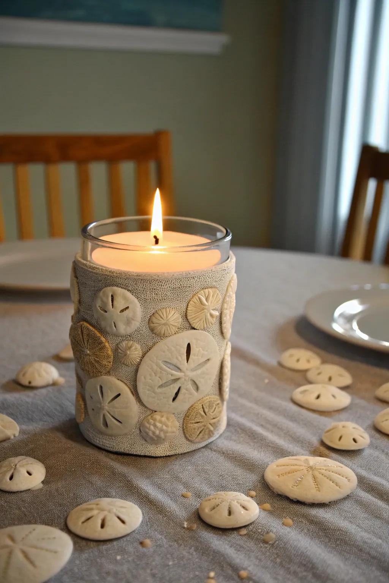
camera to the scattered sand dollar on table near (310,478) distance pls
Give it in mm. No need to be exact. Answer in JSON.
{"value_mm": 465}
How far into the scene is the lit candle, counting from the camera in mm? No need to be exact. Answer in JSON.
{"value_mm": 466}
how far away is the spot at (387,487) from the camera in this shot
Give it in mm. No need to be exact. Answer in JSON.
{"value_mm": 475}
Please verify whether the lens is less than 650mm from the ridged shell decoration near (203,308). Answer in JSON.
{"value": true}
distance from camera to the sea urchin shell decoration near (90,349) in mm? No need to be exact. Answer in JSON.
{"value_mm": 487}
